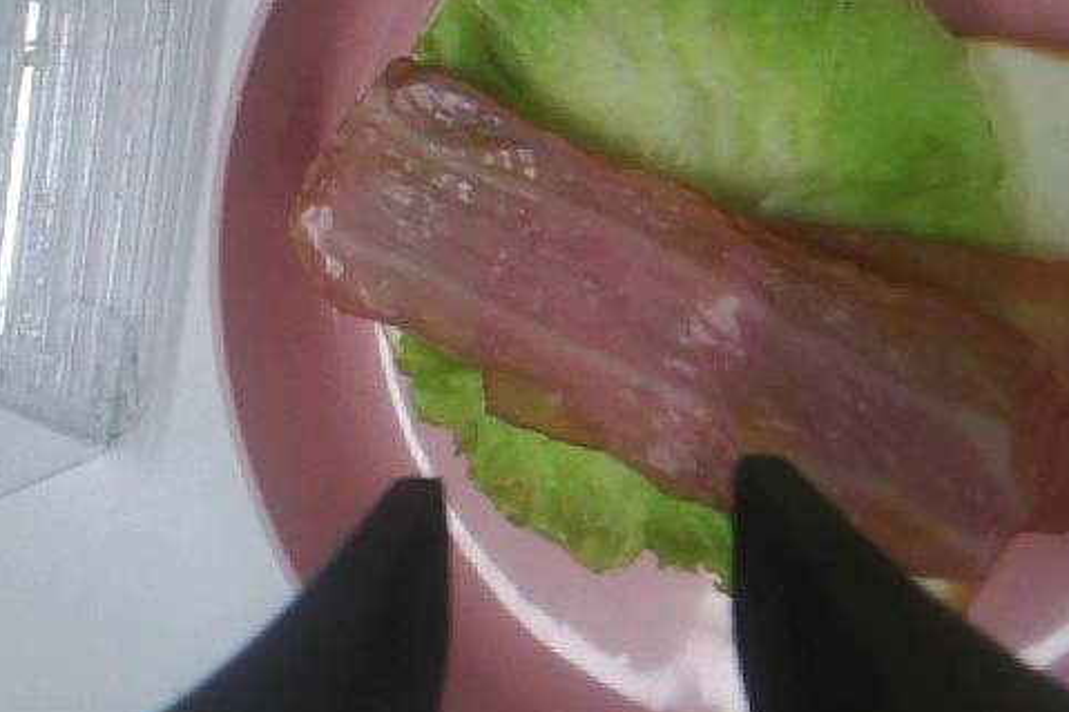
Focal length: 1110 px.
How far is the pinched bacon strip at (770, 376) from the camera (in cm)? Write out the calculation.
True size ≈ 13.4 cm
Edge pixels: (309, 173), (1034, 492)
Size in the image = √((1034 - 309)² + (492 - 173)²) = 792 px
Distance = focal length × true size / size in the image = 1110 × 13.4 / 792 = 18.8 cm
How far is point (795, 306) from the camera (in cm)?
16.9
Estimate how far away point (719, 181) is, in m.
0.18
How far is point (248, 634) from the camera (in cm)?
26.9
